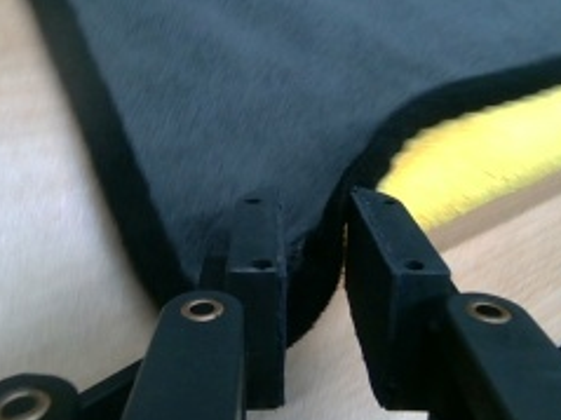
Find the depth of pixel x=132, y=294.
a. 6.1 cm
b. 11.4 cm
b. 11.4 cm
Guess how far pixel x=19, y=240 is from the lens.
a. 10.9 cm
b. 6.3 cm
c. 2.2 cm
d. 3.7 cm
a. 10.9 cm
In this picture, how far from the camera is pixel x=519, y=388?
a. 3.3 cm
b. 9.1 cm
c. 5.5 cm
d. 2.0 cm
c. 5.5 cm
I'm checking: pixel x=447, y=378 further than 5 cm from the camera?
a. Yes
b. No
a. Yes
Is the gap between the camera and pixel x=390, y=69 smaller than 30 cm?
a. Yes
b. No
a. Yes
